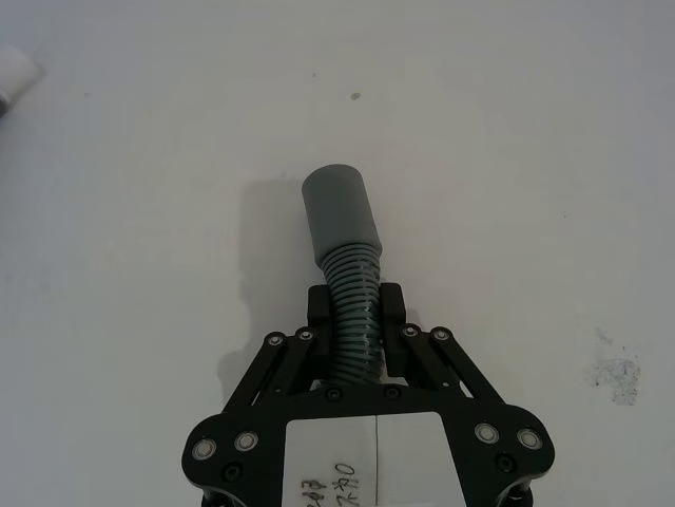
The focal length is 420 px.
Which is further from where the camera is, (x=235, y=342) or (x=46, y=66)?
(x=46, y=66)

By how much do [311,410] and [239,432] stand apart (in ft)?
0.07

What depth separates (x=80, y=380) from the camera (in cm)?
16.9

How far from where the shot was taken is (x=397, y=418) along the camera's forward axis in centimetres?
11.3

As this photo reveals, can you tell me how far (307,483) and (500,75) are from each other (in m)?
0.22

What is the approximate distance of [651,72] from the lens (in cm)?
21.7

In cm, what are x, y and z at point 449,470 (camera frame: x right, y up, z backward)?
(2.6, -5.2, -9.8)

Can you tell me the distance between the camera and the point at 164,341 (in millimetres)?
174

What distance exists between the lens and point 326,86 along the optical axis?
22.4cm

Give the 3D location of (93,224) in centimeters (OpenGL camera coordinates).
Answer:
(-11.8, 1.4, -19.7)

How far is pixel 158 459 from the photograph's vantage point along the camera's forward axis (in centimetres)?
15.6

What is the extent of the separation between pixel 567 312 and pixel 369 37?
0.18m

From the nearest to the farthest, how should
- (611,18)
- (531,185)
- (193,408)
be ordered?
(193,408) → (531,185) → (611,18)

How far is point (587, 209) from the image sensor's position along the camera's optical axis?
0.618 feet

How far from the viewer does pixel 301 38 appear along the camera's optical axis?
9.40 inches

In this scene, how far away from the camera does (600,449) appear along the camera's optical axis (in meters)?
0.15

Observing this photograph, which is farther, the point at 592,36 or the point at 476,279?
the point at 592,36

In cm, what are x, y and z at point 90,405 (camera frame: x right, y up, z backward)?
(-10.0, -6.1, -16.5)

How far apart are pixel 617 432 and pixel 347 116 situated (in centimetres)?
18.0

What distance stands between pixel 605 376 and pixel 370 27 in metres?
0.21

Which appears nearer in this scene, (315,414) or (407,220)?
(315,414)

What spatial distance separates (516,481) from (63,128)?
258 millimetres

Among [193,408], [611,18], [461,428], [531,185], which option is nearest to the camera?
[461,428]
